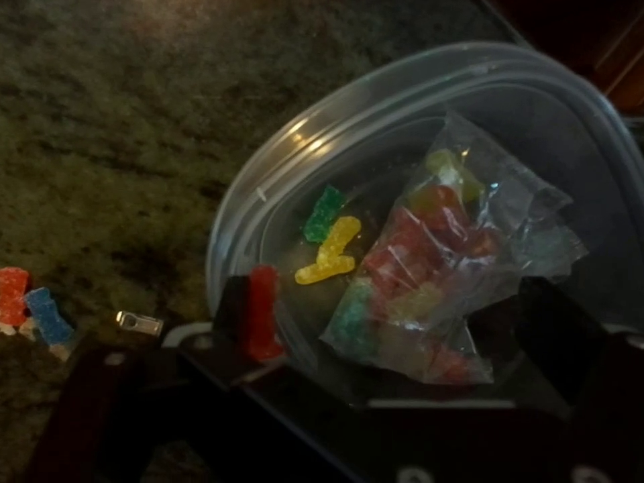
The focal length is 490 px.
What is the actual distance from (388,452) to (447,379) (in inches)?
6.72

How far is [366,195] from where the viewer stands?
0.242 metres

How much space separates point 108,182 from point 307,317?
0.117m

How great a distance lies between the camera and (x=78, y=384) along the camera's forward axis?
0.096m

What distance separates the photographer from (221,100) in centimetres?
22.8

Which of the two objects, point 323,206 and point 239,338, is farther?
point 323,206

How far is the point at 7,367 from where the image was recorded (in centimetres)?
24.0

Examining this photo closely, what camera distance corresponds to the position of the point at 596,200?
0.642 ft

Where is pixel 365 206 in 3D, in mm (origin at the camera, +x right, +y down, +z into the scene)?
(21, -17, 244)

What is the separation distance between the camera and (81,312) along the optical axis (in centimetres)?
24.0

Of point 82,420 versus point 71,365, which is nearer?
point 82,420

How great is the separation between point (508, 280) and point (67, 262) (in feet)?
0.664

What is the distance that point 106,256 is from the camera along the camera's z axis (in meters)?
0.236

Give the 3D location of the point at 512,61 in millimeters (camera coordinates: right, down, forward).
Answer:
(59, -56, 159)

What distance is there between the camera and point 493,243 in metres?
0.208

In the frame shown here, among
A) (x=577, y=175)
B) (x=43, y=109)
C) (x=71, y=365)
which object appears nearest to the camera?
(x=577, y=175)

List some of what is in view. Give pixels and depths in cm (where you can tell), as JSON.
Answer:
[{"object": "clear plastic tub", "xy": [257, 174]}, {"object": "green gummy", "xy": [325, 212], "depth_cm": 23.5}, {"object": "red gummy", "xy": [11, 298], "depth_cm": 22.6}, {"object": "blue gummy", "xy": [49, 315], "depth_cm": 23.1}]

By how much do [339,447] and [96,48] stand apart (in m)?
0.209
